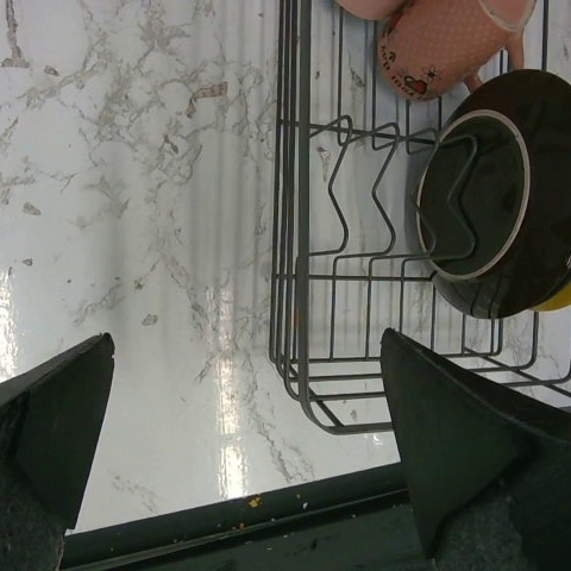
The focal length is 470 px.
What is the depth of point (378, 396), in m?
0.376
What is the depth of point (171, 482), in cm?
32.9
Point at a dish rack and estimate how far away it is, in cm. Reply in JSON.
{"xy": [351, 280], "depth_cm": 35.3}
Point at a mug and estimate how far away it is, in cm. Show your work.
Location: (435, 42)
Opposite edges: (377, 50), (522, 50)
Size in pixels = 522 - 377 = 145 px
Real size ~ 9.5 cm
Distance from the camera = focal length * real size / size in pixels = 470 * 9.5 / 145 = 30.8 cm
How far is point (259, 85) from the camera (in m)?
0.342
